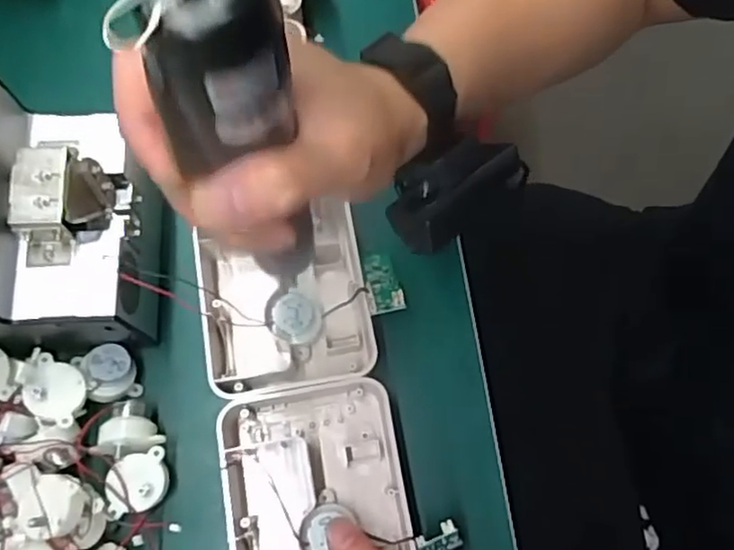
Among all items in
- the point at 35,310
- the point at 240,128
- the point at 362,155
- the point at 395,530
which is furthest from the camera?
the point at 395,530

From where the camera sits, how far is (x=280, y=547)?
1.529 ft

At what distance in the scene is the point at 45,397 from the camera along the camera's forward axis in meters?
0.375

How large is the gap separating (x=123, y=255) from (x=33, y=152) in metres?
0.069

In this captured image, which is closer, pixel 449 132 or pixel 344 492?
pixel 449 132

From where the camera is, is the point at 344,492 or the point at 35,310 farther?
the point at 344,492

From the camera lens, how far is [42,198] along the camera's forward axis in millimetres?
342

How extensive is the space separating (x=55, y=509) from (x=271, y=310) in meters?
0.153

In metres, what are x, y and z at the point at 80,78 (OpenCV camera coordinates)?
(-0.230, -0.158, 0.532)

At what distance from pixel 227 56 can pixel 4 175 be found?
0.829 feet

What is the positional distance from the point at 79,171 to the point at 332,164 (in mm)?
196

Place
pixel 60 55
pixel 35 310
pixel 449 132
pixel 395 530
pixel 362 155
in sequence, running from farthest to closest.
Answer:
pixel 60 55 > pixel 395 530 > pixel 35 310 > pixel 449 132 > pixel 362 155

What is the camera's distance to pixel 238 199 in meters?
0.215

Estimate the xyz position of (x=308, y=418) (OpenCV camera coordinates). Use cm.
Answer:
(-3.6, 9.1, 41.1)

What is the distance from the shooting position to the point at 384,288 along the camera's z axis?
41.0 cm

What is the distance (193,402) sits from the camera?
41.9 cm

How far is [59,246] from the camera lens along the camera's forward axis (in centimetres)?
35.8

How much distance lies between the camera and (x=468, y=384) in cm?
41.2

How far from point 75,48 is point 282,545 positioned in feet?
1.345

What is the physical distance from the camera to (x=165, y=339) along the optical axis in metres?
0.422

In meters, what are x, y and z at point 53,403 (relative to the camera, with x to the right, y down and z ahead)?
(-0.177, 0.073, 0.376)

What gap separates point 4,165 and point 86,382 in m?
0.130

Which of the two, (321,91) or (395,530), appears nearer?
(321,91)
